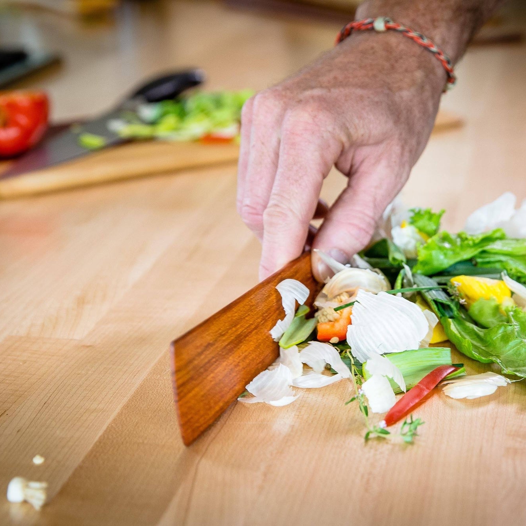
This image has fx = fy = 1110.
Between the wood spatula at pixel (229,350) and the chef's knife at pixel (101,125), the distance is 53.0 centimeters.
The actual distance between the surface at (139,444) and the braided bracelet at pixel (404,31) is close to 37.5 centimeters.
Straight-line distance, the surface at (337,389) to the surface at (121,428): 13.0 centimeters.
